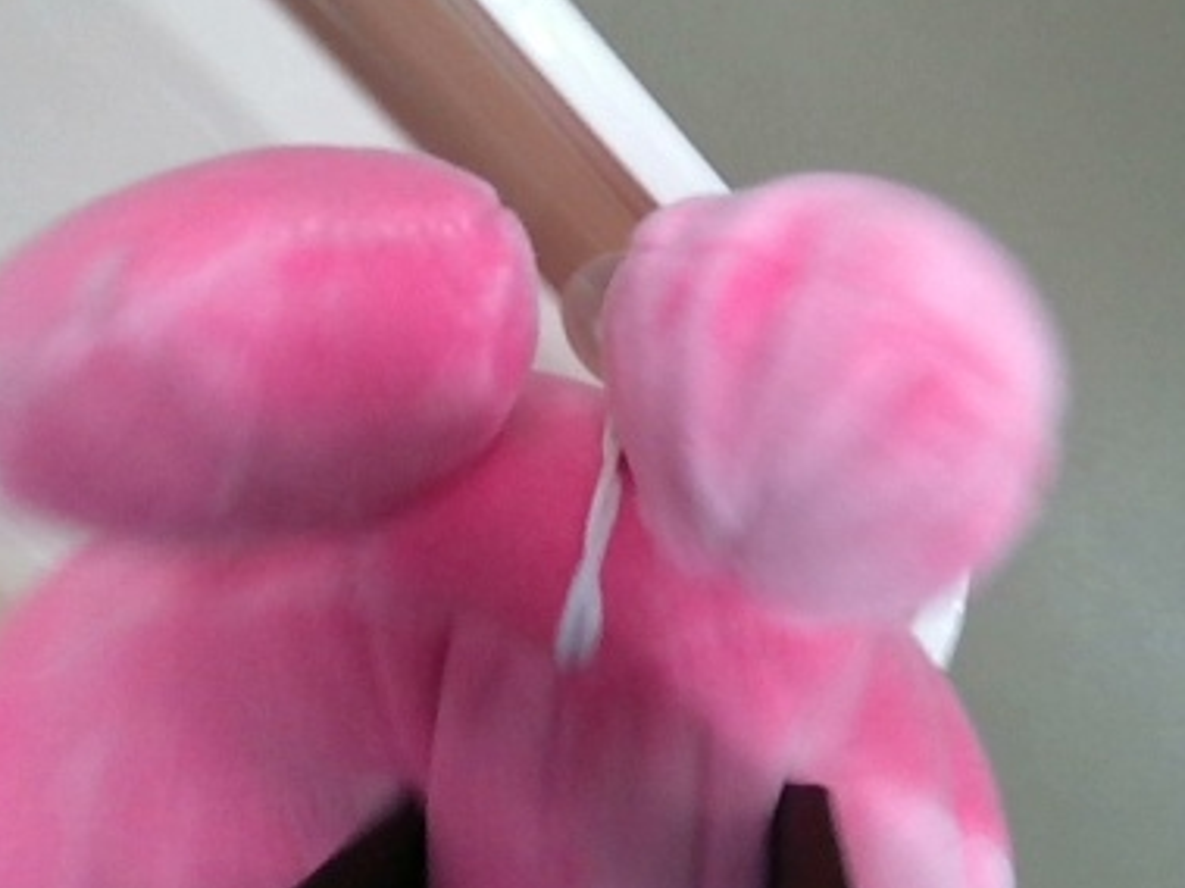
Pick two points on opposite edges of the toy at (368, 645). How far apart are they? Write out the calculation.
Physical size ≈ 14.8 cm
Edge pixels: (13, 613), (957, 700)
Size in the image = sqrt((957 - 13)^2 + (700 - 613)^2) = 948 px
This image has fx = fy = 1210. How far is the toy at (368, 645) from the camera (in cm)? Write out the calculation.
Depth = focal length * physical size / size in the image = 1210 * 14.8 / 948 = 18.9 cm
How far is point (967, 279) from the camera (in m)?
0.196
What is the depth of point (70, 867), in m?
0.165
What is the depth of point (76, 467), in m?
0.175
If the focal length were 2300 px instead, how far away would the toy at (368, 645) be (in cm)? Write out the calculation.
Depth = focal length * physical size / size in the image = 2300 * 14.8 / 948 = 35.9 cm
